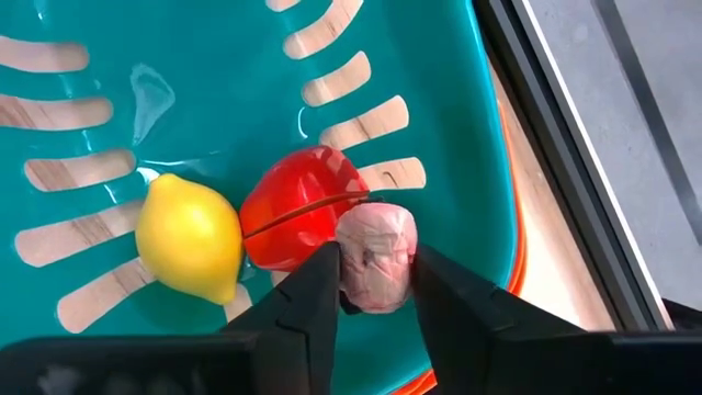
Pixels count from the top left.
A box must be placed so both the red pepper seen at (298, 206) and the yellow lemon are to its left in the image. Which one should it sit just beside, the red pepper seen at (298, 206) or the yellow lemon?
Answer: the red pepper
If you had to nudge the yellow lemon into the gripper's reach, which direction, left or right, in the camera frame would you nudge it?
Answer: right
